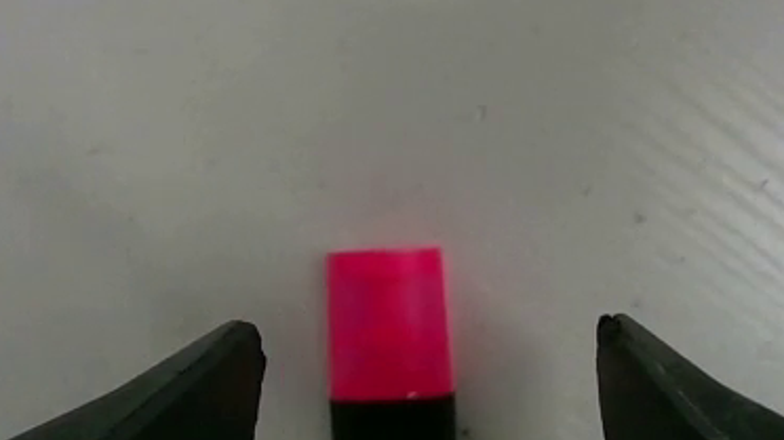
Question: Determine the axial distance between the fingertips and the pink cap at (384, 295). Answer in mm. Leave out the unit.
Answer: 20

